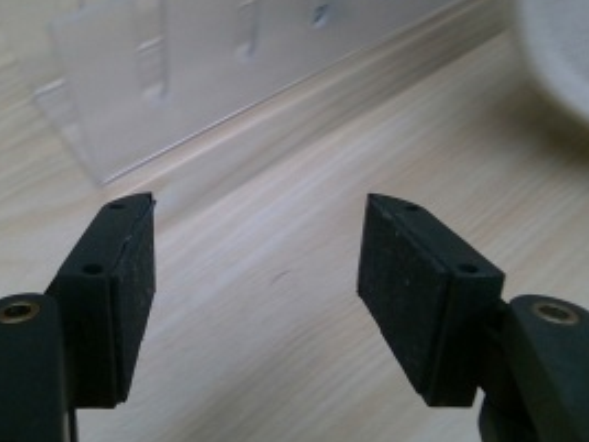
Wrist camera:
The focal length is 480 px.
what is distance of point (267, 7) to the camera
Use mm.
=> 171 mm.
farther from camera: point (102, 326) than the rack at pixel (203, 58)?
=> No.
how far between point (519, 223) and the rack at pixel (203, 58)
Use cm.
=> 13.0 cm.
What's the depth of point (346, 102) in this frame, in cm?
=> 21.8 cm.
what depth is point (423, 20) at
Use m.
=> 0.258 m.
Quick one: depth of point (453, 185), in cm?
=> 19.5 cm.
